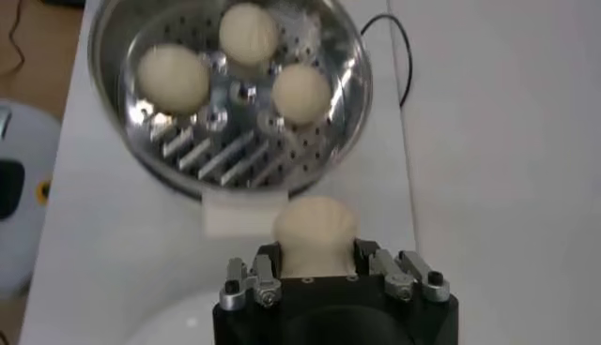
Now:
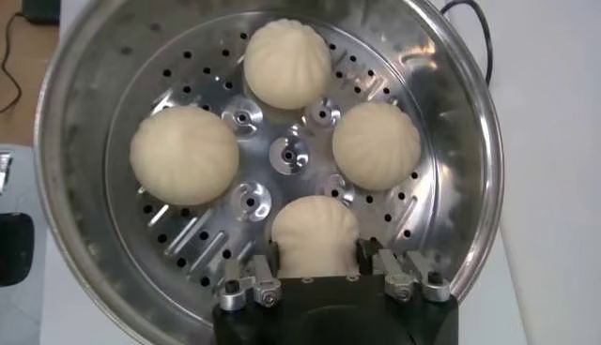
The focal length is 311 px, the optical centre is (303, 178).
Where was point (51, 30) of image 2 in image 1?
[59, 10]
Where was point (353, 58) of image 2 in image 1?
[297, 40]
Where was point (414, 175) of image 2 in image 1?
[328, 118]
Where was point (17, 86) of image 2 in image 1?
[20, 54]
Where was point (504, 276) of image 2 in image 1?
[410, 229]
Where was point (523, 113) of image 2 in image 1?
[440, 111]
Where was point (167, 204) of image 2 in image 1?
[158, 110]
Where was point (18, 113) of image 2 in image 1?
[18, 79]
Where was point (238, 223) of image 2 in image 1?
[203, 129]
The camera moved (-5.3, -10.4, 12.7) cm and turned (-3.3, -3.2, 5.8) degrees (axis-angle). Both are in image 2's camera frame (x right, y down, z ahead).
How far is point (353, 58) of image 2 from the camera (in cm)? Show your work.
Same point in image 1: (297, 40)
Lens distortion: small
With the camera's turn undone = (297, 40) rotated by (3.3, 3.2, -5.8) degrees = (299, 19)
Parallax in x = 299 - 353 = -54 px
Pixels from centre = 299 - 303 = -4 px
Depth = (focal length * move right - pixels from centre * move ahead) / parallax = (311 * (-5.3) - (-4) * 12.7) / (-54) = (-1648.3 - (-50.8)) / (-54) = -1597.5 / (-54) = 29.6 cm
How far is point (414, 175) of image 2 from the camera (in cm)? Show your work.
Same point in image 1: (328, 118)
Lens distortion: small
With the camera's turn undone = (328, 118) rotated by (3.3, 3.2, -5.8) degrees = (339, 96)
Parallax in y = 96 - 175 = -79 px
Pixels from centre = 96 - 178 = -82 px
Depth = (focal length * move down - pixels from centre * move ahead) / parallax = (311 * (-10.4) - (-82) * 12.7) / (-79) = (-3234.4 - (-1041.4)) / (-79) = -2193 / (-79) = 27.8 cm
